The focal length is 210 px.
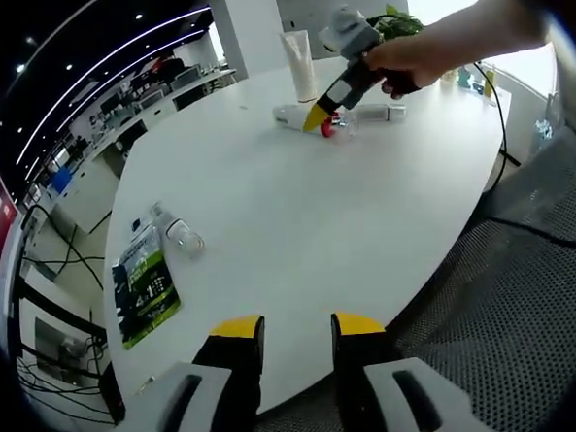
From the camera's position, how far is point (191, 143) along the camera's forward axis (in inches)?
17.59

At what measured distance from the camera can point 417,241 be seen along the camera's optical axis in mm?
168

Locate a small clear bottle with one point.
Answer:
[181, 233]

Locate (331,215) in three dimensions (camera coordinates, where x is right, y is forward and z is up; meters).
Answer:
(0.046, 0.211, 0.001)

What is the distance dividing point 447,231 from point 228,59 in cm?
327.7

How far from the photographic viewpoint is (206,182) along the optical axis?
1.004ft

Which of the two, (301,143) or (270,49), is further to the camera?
(270,49)

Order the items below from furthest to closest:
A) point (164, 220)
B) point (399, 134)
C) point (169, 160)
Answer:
1. point (169, 160)
2. point (399, 134)
3. point (164, 220)

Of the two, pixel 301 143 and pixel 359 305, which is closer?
pixel 359 305

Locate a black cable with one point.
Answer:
(498, 104)

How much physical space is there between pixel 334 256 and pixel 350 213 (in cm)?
5.4

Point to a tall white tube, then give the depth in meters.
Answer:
(300, 64), 0.308 meters

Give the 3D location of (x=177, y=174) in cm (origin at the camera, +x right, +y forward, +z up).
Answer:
(-21.9, 35.8, 8.3)

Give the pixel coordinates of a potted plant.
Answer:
(397, 20)

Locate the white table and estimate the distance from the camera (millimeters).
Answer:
[295,219], 217 millimeters

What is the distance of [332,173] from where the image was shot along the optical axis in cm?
25.4

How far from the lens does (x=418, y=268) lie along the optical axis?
0.496 feet

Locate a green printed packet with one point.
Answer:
[145,285]

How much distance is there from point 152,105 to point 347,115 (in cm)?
307.0

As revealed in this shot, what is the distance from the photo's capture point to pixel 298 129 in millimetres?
349

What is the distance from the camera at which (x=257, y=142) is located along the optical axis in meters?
0.353

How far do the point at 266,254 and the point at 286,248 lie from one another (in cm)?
2.0

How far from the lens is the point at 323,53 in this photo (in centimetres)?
242.0
